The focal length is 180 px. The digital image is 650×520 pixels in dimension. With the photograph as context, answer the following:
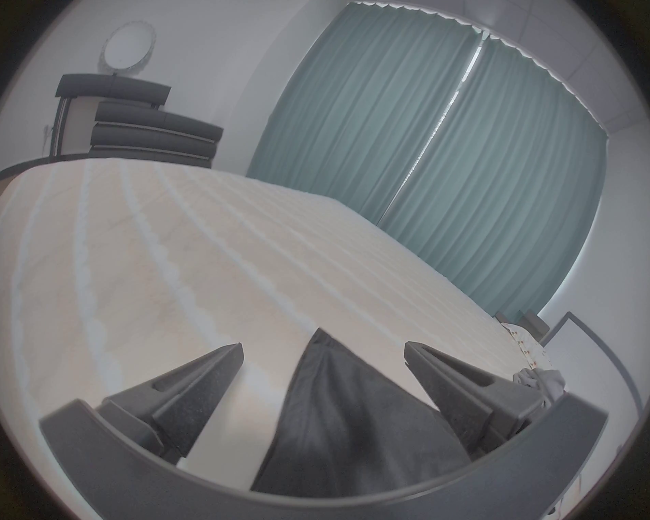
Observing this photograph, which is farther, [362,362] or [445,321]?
[445,321]

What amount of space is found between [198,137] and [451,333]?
213.8 centimetres

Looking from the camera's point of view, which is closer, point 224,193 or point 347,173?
point 224,193

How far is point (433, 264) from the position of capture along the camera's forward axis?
1.295 m

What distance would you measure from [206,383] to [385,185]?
153.7cm

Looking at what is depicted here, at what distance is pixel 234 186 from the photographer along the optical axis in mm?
404

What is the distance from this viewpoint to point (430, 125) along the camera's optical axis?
1.061m

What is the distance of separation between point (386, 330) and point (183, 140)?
1934 millimetres

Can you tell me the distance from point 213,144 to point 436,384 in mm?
2106

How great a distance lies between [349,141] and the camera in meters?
1.374

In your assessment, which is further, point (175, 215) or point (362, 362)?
point (175, 215)

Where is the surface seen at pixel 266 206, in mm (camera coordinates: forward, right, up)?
(390, -134, 124)

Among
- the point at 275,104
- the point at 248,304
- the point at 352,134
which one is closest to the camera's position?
the point at 248,304

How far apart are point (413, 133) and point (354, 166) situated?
0.573 meters

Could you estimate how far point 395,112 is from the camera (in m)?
1.143

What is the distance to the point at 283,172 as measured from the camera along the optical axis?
1720mm

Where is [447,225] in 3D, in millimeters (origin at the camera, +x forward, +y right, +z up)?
(1189, 949, 271)

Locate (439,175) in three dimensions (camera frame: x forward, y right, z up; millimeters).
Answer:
(1134, 881, 651)

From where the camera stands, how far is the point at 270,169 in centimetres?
178.3

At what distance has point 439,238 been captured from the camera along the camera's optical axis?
1237 millimetres

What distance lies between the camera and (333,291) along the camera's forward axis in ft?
0.786

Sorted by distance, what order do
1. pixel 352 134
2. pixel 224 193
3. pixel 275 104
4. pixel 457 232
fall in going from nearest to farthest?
1. pixel 224 193
2. pixel 457 232
3. pixel 352 134
4. pixel 275 104

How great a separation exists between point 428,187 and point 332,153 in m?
0.880
